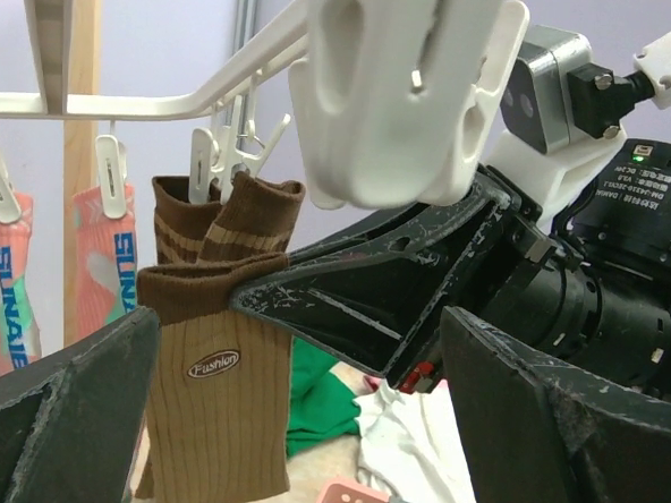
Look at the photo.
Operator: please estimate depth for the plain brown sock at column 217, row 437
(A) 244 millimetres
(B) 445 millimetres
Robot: (A)
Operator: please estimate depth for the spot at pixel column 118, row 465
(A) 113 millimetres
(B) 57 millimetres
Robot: (A)
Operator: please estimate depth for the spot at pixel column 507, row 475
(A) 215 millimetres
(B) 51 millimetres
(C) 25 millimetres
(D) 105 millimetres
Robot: (D)
